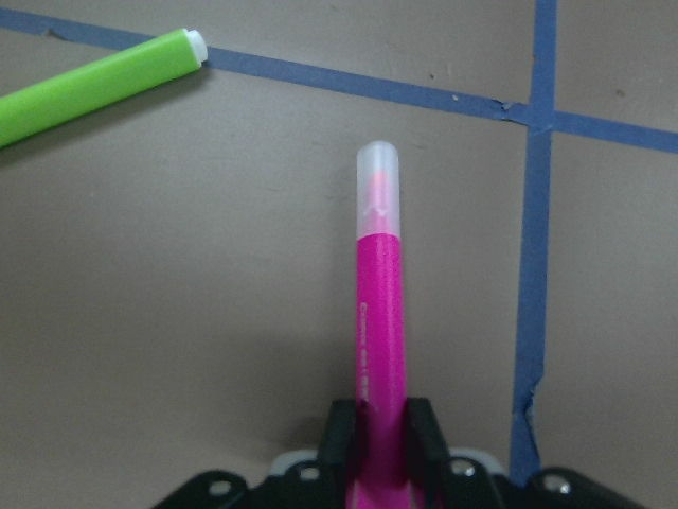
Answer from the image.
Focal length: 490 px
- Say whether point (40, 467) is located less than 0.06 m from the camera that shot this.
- no
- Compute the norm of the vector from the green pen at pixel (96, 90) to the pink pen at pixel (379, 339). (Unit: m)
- approximately 0.138 m
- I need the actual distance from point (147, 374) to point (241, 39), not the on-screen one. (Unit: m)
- approximately 0.138 m
